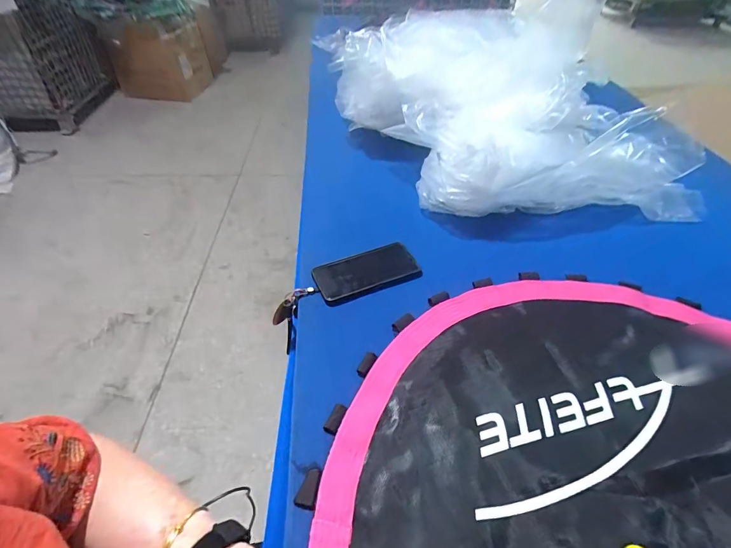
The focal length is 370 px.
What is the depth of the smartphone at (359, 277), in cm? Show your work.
Edges: (316, 289), (413, 256)
Actual size across the view ≈ 16.2 cm
Size in the image = √((413 − 316)² + (289 − 256)²) = 102 px
Distance from the camera = focal length × actual size ÷ size in the image = 370 × 16.2 ÷ 102 = 58.8 cm
